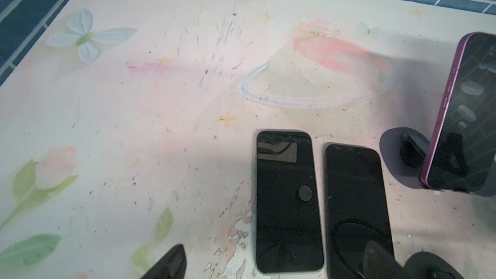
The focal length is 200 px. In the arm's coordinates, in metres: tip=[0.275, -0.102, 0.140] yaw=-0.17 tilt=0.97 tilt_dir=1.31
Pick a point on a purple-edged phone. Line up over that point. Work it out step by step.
Purple-edged phone: at (490, 63)
Spot straight below the gripper: (253, 253)
Error right in the image ≈ 0.211 m
Error up in the image ≈ 0.148 m
Image right, in the arm's axes = (cos(yaw), sin(yaw)) = (cos(-0.17), sin(-0.17)) = (0.986, -0.169)
Image up, in the arm's axes = (-sin(yaw), cos(yaw)) = (0.169, 0.986)
Move = error right * image right + error up * image up = 0.211 * (0.986, -0.169) + 0.148 * (0.169, 0.986) = (0.233, 0.110) m
Target = tip + move = (0.275, -0.102) + (0.233, 0.110) = (0.508, 0.008) m
Distance to move = sqrt(0.233^2 + 0.110^2) = 0.258 m
Lined up to begin with (within 0.02 m)? 0.258 >= 0.02, so no
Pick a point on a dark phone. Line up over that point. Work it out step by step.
Dark phone: at (290, 251)
Spot straight below the gripper: (253, 253)
Error right in the image ≈ 0.038 m
Error up in the image ≈ 0.002 m
Image right, in the arm's axes = (cos(yaw), sin(yaw)) = (cos(-0.17), sin(-0.17)) = (0.986, -0.169)
Image up, in the arm's axes = (-sin(yaw), cos(yaw)) = (0.169, 0.986)
Move = error right * image right + error up * image up = 0.038 * (0.986, -0.169) + 0.002 * (0.169, 0.986) = (0.038, -0.004) m
Target = tip + move = (0.275, -0.102) + (0.038, -0.004) = (0.313, -0.106) m
Distance to move = sqrt(0.038^2 + (-0.004)^2) = 0.038 m
Lined up to begin with (within 0.02 m)? 0.038 >= 0.02, so no
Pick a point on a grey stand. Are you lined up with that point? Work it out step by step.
Grey stand: at (406, 174)
Spot straight below the gripper: (253, 253)
Error right in the image ≈ 0.199 m
Error up in the image ≈ 0.086 m
Image right, in the arm's axes = (cos(yaw), sin(yaw)) = (cos(-0.17), sin(-0.17)) = (0.986, -0.169)
Image up, in the arm's axes = (-sin(yaw), cos(yaw)) = (0.169, 0.986)
Move = error right * image right + error up * image up = 0.199 * (0.986, -0.169) + 0.086 * (0.169, 0.986) = (0.211, 0.051) m
Target = tip + move = (0.275, -0.102) + (0.211, 0.051) = (0.486, -0.051) m
Distance to move = sqrt(0.211^2 + 0.051^2) = 0.217 m
Lined up (within 0.02 m)? 0.217 >= 0.02, so no
